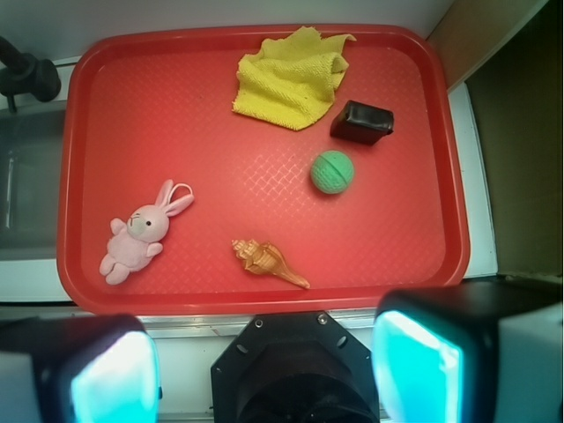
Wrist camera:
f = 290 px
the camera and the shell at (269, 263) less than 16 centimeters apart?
no
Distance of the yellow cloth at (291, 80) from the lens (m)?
approx. 0.305 meters
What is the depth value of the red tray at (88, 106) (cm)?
approx. 30.2 centimeters
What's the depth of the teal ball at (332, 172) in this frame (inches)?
approx. 10.7 inches
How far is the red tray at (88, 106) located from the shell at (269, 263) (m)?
approx. 0.256 meters
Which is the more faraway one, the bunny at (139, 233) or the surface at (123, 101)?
the surface at (123, 101)
